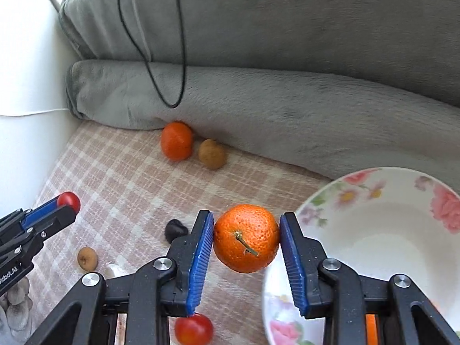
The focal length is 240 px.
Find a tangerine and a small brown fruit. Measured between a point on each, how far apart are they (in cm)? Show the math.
Tangerine: pixel (247, 230), depth ≈ 11.6 cm
Small brown fruit: pixel (213, 154), depth ≈ 23.4 cm
Difference across the image ≈ 5.0 cm
Depth difference = 23.4 − 11.6 = 11.8 cm
Distance = √(difference across the image² + depth difference²) = √(5.0² + 11.8²) = 12.8 cm
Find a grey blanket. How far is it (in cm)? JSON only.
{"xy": [407, 9], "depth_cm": 10.6}
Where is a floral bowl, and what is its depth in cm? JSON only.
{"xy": [385, 221], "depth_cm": 16.4}
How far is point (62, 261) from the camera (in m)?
0.228
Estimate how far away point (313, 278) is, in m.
0.074
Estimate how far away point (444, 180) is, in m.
0.147
